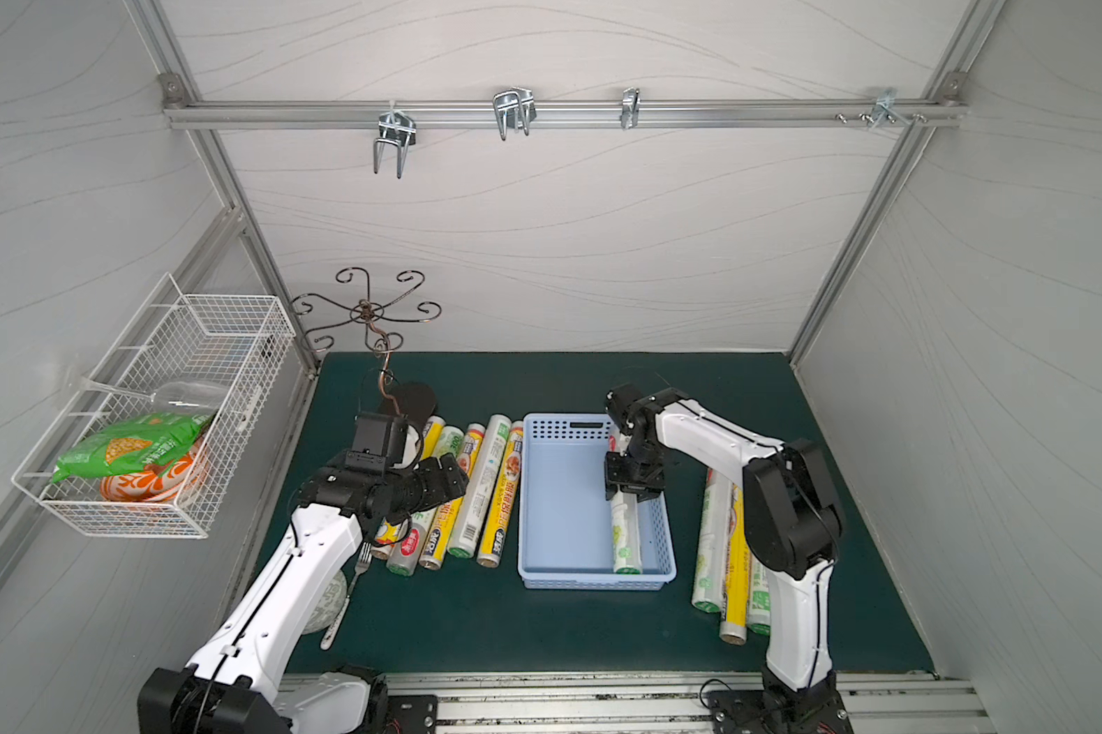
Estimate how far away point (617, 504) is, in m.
0.907
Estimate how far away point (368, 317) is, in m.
0.859
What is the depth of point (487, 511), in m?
0.948
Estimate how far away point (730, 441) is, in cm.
61.7
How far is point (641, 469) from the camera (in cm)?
83.6
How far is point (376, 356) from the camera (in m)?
0.930
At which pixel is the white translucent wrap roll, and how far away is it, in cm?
(463, 545), 88.8 cm
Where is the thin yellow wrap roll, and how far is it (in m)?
(494, 536), 0.902 m
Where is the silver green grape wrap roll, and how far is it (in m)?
(409, 557), 0.877 m
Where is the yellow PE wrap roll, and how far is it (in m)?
(446, 520), 0.921 m
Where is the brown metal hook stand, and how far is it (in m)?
(369, 315), 0.862 m
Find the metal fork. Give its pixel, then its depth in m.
(366, 552), 0.910 m
